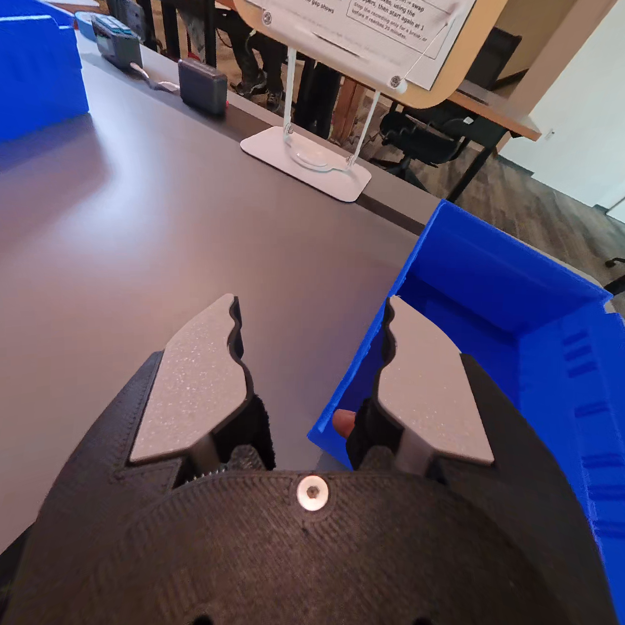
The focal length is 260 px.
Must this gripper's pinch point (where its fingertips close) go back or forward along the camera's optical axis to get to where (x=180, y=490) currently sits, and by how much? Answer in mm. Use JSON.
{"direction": "back", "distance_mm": 94}

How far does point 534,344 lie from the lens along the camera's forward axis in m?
0.330

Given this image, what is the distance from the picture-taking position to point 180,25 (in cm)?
273.0

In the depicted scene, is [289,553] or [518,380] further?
[518,380]

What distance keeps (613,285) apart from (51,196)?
280.7 cm

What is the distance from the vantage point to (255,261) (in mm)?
308

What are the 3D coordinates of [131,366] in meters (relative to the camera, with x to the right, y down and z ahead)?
(-0.141, 0.042, 0.205)

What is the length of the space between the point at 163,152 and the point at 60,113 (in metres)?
0.129

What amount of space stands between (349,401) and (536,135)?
5.445ft

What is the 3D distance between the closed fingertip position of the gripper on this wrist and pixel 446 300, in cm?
29.3

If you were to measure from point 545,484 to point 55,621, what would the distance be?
0.088 metres

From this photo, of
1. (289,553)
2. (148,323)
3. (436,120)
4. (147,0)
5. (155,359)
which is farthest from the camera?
(147,0)

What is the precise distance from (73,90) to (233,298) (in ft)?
1.549

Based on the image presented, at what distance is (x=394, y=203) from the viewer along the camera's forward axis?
49.9 cm

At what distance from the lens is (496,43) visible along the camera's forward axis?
5.243 feet

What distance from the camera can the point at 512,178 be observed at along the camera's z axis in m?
3.377

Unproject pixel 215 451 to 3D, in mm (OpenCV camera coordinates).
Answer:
(-25, 36, 67)

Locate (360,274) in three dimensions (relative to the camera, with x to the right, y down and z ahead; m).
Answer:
(0.064, -0.050, 0.348)

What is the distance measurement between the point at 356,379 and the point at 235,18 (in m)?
2.029

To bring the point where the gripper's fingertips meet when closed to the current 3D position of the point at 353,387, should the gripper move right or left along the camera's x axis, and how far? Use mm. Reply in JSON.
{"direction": "right", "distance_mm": 40}

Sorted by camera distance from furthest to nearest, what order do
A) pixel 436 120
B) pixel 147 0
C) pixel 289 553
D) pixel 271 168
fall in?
pixel 147 0 → pixel 436 120 → pixel 271 168 → pixel 289 553

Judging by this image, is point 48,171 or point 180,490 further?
point 48,171

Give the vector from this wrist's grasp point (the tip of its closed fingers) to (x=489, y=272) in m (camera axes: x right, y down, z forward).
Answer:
(0.224, -0.042, 0.185)

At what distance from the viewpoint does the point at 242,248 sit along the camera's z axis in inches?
12.36

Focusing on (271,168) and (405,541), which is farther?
(271,168)

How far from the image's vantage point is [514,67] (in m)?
4.071

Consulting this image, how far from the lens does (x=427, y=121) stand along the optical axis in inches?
54.02
